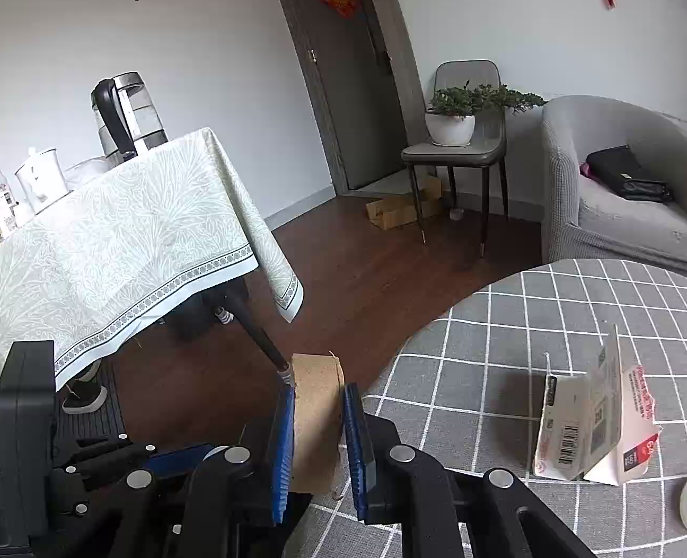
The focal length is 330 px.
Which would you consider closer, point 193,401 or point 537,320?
point 537,320

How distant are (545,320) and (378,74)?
2714mm

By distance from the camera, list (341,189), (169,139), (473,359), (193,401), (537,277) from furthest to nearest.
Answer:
(341,189), (169,139), (193,401), (537,277), (473,359)

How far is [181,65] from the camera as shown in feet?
4.509

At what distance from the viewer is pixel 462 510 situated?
0.062 meters

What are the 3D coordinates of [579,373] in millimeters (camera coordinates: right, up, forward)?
(164, -59, 173)

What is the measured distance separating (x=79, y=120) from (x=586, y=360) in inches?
76.40

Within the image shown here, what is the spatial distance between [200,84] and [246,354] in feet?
5.024

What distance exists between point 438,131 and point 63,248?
4.406ft

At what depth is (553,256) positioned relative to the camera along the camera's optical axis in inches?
34.26

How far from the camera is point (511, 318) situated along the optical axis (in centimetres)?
23.4

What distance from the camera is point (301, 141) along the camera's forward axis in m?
2.099

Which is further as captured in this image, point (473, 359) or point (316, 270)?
point (316, 270)

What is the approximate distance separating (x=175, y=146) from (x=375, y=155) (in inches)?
88.70

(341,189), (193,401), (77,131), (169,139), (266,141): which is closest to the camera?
(193,401)

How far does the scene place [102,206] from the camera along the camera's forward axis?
1.345ft

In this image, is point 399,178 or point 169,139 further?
point 399,178

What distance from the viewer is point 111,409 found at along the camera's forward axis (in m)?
0.922

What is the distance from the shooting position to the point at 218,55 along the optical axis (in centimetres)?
150.3

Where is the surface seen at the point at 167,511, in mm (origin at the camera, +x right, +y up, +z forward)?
(-42, -55, 55)

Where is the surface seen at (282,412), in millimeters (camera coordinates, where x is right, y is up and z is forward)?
(-19, -42, 96)

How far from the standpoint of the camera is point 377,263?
141.9 centimetres

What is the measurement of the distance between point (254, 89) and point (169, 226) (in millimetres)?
1675
